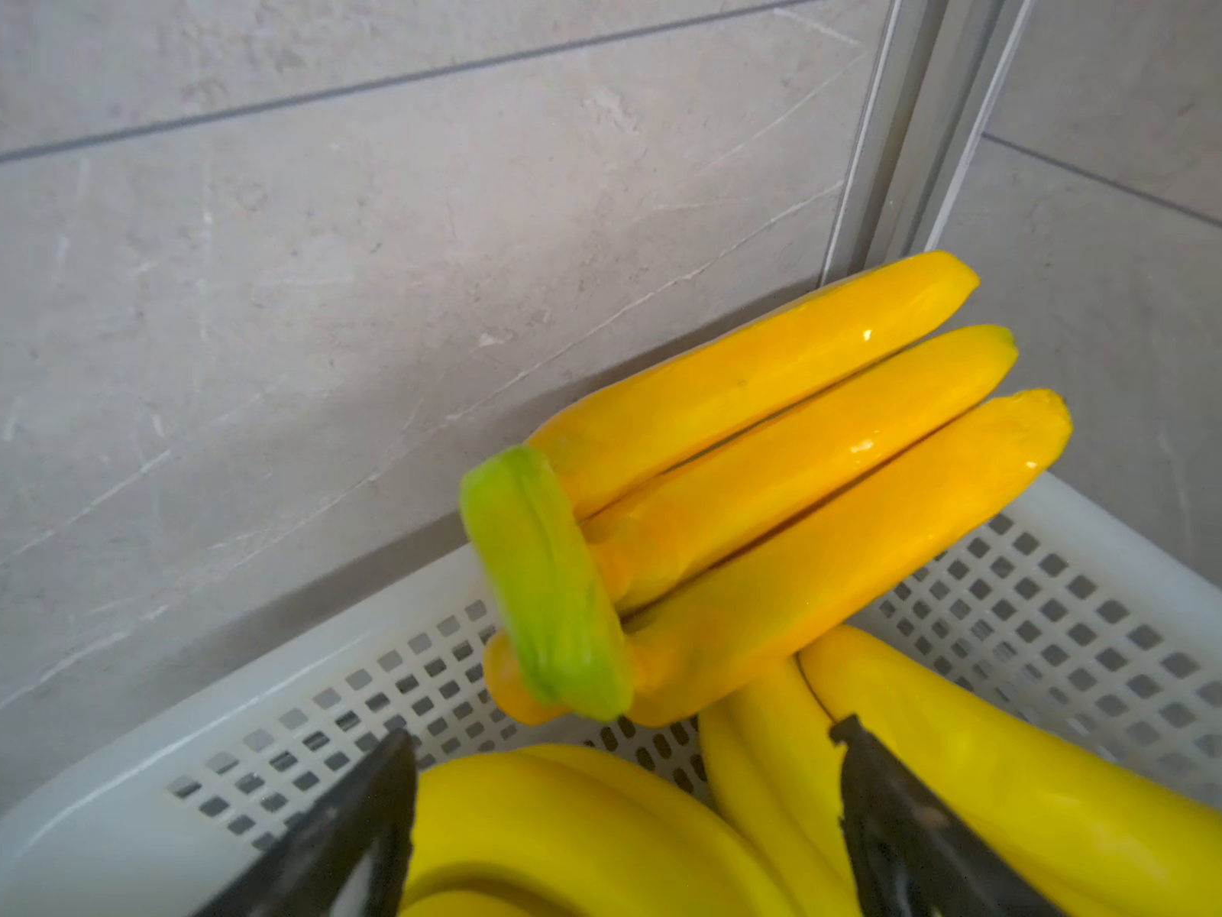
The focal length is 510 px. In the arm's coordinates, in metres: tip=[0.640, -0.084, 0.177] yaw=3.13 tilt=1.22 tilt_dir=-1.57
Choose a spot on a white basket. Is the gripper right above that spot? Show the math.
White basket: at (1121, 588)
Spot straight below the gripper: (646, 830)
Error right in the picture ≈ 0.166 m
Error up in the picture ≈ 0.065 m
Picture right, in the arm's axes = (cos(yaw), sin(yaw)) = (cos(3.13), sin(3.13)) = (-1.000, 0.012)
Picture up, in the arm's axes = (-sin(yaw), cos(yaw)) = (-0.012, -1.000)
Move = error right · picture right + error up · picture up = 0.166 · (-1.000, 0.012) + 0.065 · (-0.012, -1.000) = (-0.167, -0.063) m
Goal = tip + move = (0.640, -0.084) + (-0.167, -0.063) = (0.473, -0.147) m
Distance to move = √((-0.167)² + (-0.063)²) = 0.178 m
Lined up (within 0.02 m)? 0.178 ≥ 0.02, so no
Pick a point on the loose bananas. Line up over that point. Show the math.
Loose bananas: at (565, 826)
Spot straight below the gripper: (646, 830)
Error right in the picture ≈ -0.023 m
Error up in the picture ≈ 0.001 m
Picture right, in the arm's axes = (cos(yaw), sin(yaw)) = (cos(3.13), sin(3.13)) = (-1.000, 0.012)
Picture up, in the arm's axes = (-sin(yaw), cos(yaw)) = (-0.012, -1.000)
Move = error right · picture right + error up · picture up = -0.023 · (-1.000, 0.012) + 0.001 · (-0.012, -1.000) = (0.023, -0.001) m
Goal = tip + move = (0.640, -0.084) + (0.023, -0.001) = (0.663, -0.085) m
Distance to move = √(0.023² + (-0.001)²) = 0.023 m
Lined up already (within 0.02 m)? 0.023 ≥ 0.02, so no
